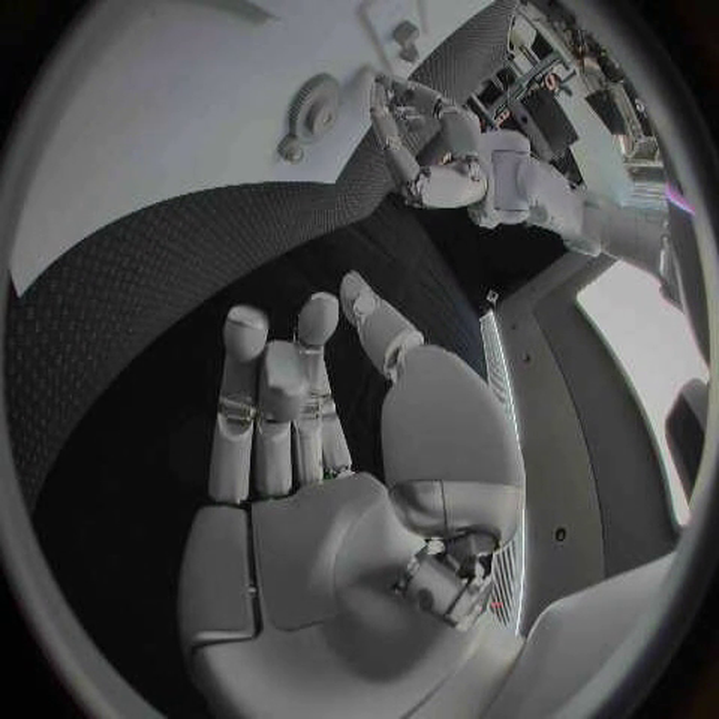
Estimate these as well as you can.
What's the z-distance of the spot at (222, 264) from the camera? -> Somewhere near 0.210 m.
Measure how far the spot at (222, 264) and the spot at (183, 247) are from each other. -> About 0.071 m apart.
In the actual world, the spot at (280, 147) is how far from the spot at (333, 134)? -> Estimated: 0.086 m.
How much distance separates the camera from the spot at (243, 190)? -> Close to 0.160 m.
